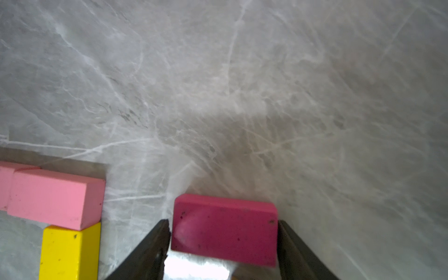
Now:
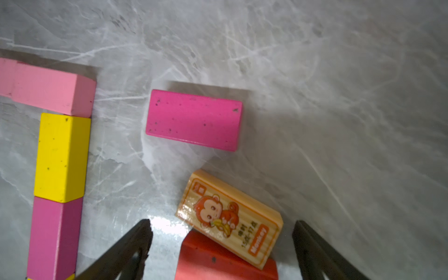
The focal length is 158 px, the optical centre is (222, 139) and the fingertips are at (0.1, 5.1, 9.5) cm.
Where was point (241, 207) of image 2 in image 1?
out of view
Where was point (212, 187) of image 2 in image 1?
out of view
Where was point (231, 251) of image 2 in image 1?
out of view
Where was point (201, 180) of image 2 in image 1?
out of view
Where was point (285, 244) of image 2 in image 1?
out of view
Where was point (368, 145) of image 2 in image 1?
[410, 240]
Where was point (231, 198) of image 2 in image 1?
out of view
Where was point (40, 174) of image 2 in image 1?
out of view
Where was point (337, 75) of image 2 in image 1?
[366, 166]
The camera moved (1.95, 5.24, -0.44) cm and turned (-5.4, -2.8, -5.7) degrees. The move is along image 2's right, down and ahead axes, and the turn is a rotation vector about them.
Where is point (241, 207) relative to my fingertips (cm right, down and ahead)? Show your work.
Match in image 1: out of view, so can't triangulate
Estimated depth ≈ 9.3 cm
Right of the camera ≈ 1.1 cm
Down from the camera ≈ 3.7 cm
Offset = (right, down, depth) − fingertips = (1.1, 3.7, 9.3) − (0.1, 5.1, 9.5) = (1.0, -1.4, -0.2) cm
Is that point where the fingertips would close? maybe
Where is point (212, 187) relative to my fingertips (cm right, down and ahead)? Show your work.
Match in image 1: out of view, so can't triangulate
Estimated depth ≈ 9.7 cm
Right of the camera = (x − centre x) × depth / focal length = (212 − 222) × 9.7 / 158 = -0.6 cm
Down from the camera = (y − centre y) × depth / focal length = (187 − 139) × 9.7 / 158 = 2.9 cm
Offset = (right, down, depth) − fingertips = (-0.6, 2.9, 9.7) − (0.1, 5.1, 9.5) = (-0.7, -2.2, 0.2) cm
Is that point where the fingertips would close? no
